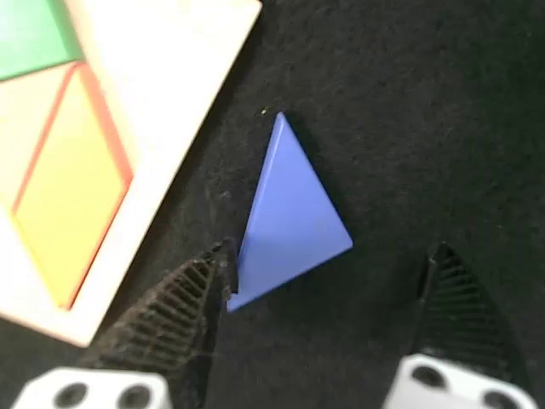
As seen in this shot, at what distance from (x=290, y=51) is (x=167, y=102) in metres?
0.039

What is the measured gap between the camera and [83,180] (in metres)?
0.117

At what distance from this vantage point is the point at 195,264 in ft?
0.370

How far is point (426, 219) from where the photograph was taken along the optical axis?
0.135 metres

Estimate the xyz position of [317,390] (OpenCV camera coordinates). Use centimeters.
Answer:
(2.0, 7.8, 15.9)

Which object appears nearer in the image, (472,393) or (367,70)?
(472,393)

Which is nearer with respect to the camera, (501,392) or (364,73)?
(501,392)

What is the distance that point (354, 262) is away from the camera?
139 mm

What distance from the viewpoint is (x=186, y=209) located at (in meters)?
0.128

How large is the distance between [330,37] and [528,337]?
0.141 meters

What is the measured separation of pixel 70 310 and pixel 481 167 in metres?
0.147

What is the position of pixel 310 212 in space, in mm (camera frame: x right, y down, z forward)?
(14, 5, 127)

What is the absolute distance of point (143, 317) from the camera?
0.309 feet

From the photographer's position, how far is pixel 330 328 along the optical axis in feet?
0.486

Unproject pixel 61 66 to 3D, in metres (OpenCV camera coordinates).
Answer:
(-0.056, -0.036, 0.106)

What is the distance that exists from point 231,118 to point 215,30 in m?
0.025

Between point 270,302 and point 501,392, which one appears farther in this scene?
point 270,302

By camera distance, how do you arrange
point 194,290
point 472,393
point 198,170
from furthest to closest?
point 198,170 > point 194,290 > point 472,393

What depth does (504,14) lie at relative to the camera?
0.113m

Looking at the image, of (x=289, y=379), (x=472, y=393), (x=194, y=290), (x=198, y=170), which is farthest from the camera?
(x=289, y=379)

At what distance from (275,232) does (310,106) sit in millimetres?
42

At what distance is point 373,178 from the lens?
0.421 ft

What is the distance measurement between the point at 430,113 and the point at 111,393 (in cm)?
11.4
